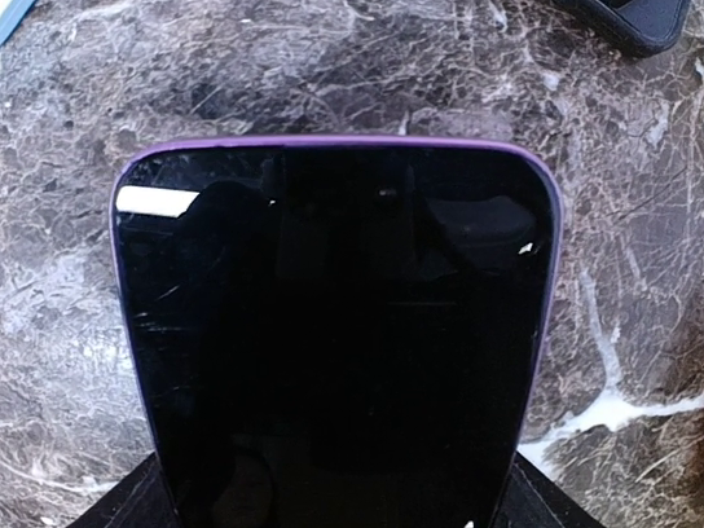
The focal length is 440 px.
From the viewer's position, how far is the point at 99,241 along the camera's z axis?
0.331 feet

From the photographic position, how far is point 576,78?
10.1 centimetres

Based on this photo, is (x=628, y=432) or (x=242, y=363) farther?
(x=628, y=432)

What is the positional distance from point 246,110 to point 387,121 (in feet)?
0.110

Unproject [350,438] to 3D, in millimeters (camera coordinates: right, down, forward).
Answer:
(0, 37, 91)

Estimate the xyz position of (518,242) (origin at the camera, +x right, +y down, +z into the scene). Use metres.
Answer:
(0.033, -0.004, 0.084)

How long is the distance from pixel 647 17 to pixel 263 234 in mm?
117

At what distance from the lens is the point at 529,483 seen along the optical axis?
0.078 m

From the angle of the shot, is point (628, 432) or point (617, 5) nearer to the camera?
point (617, 5)

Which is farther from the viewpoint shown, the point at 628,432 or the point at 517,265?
the point at 628,432

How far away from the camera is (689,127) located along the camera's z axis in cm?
10.3

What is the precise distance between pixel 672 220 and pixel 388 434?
0.325 feet

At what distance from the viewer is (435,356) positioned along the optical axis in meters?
0.087

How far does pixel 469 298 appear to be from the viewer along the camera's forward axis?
8.5 cm

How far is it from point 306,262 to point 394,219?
0.018 meters

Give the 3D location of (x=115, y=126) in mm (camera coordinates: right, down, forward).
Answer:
(-60, -35, 98)

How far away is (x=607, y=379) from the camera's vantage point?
0.110 metres

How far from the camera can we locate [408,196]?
0.270 ft

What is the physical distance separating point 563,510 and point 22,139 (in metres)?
0.156

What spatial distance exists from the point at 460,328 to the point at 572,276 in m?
0.042

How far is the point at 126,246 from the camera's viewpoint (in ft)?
0.271
